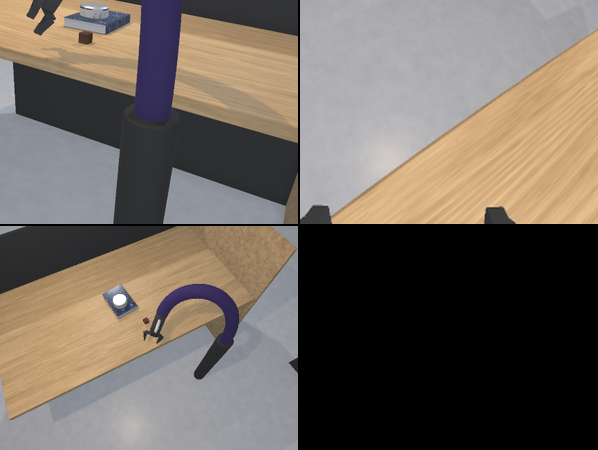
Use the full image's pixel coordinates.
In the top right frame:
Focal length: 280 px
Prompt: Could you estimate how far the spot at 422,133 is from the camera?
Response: 93.2 centimeters

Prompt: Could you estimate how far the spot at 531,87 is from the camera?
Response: 22.1 centimeters

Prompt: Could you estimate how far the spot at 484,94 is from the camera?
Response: 106.7 centimeters

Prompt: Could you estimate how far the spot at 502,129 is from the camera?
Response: 19.8 centimeters

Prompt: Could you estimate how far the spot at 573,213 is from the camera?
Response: 19.9 centimeters

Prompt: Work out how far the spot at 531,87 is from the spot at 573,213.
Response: 10.9 centimeters

